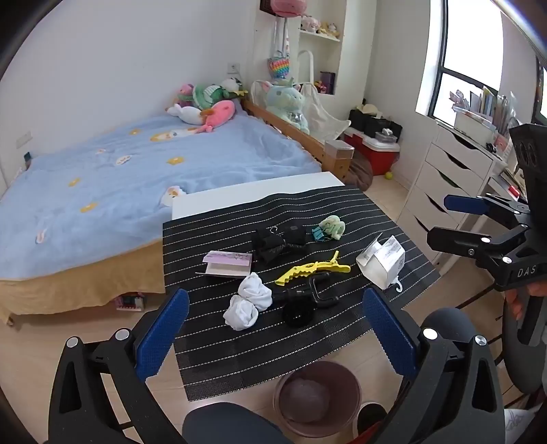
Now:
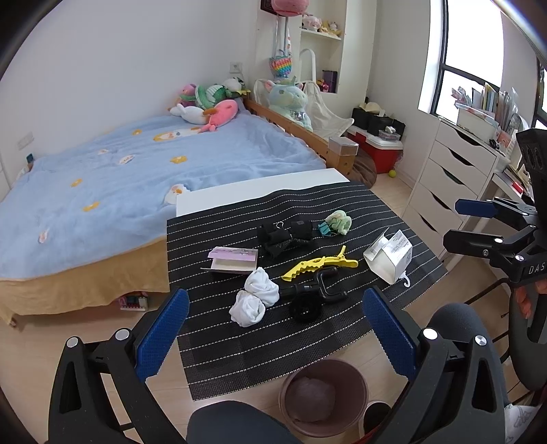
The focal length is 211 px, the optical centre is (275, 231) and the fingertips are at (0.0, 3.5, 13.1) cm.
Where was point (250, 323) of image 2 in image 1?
[243, 327]
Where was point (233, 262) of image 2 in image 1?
[227, 266]
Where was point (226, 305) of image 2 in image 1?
[220, 309]
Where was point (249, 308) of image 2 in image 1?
[243, 313]
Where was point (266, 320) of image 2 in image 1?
[259, 324]
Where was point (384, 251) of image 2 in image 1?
[377, 256]
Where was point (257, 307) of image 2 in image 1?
[251, 312]
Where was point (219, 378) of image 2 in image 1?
[214, 380]
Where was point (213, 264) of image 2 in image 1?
[208, 268]
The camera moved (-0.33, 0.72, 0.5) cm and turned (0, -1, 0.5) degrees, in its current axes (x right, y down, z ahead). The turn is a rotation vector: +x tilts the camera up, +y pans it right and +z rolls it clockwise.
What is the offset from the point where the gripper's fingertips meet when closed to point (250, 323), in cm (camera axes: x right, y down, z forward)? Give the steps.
Match in image 1: (243, 327)
Lens distortion: small
Without the rotation = (243, 327) rotated by (0, 1, -0.5) degrees = (248, 327)
Disparity in y = 327 - 323 = 4 px, too small to triangulate
Depth ~ 19.7 cm
Right of the camera ~ -2.5 cm
Down from the camera ~ 9.3 cm
Offset = (right, down, depth) - fingertips = (-2.5, 9.3, 19.7) - (0.0, 3.5, 13.1) = (-2.5, 5.8, 6.6) cm
If I closed now, would that point be between the fingertips? no
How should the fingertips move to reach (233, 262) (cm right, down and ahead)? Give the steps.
Match in image 1: (227, 266)
Lens distortion: small
Without the rotation = (227, 266) rotated by (0, 1, -0.5) degrees = (231, 266)
Disparity in y = 266 - 262 = 4 px, too small to triangulate
Depth ~ 27.7 cm
Right of the camera ~ -5.7 cm
Down from the camera ~ 4.1 cm
Offset = (right, down, depth) - fingertips = (-5.7, 4.1, 27.7) - (0.0, 3.5, 13.1) = (-5.7, 0.6, 14.6) cm
If I closed now, would that point be between the fingertips? no
